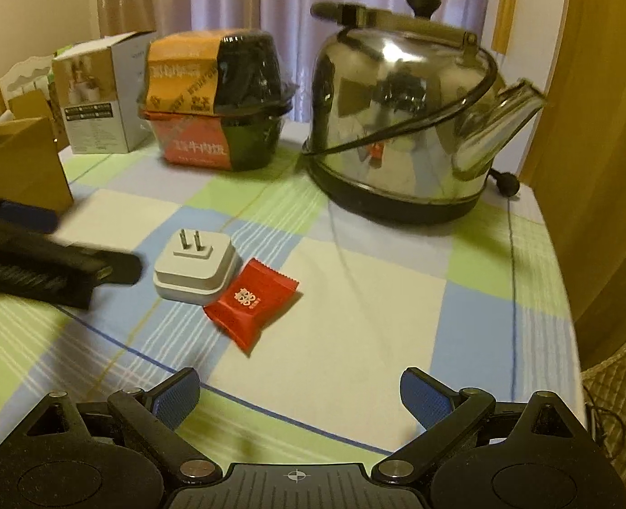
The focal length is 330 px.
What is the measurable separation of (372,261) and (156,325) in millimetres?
194

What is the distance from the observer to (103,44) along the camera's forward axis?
0.351 meters

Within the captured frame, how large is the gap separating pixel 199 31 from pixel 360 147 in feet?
0.840

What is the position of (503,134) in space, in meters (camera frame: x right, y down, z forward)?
(0.156, -0.101, 0.235)

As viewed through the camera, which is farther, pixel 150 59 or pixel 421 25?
pixel 150 59

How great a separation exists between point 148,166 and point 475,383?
0.459m

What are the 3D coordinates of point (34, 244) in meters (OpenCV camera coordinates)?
(-0.100, -0.007, 0.092)

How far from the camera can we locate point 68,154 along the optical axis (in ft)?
1.526

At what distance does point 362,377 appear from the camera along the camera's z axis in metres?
0.222

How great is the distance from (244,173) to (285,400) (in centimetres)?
29.2

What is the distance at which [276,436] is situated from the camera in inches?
7.34

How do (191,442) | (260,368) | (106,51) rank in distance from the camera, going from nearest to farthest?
(191,442) < (260,368) < (106,51)

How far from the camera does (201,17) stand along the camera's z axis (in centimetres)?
114.7

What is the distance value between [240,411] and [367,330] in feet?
0.367

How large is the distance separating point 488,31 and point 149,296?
44.93 inches

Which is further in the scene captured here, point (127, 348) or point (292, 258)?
point (292, 258)

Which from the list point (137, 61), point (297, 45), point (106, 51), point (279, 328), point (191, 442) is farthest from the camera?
point (297, 45)

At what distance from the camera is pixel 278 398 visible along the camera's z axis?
0.206 meters

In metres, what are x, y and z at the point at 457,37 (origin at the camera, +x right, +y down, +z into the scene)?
(0.128, -0.194, 0.235)

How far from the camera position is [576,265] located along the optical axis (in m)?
0.508

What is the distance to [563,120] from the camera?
38.3 cm

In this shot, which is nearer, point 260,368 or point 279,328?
point 260,368

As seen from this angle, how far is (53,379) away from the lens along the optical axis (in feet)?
0.628
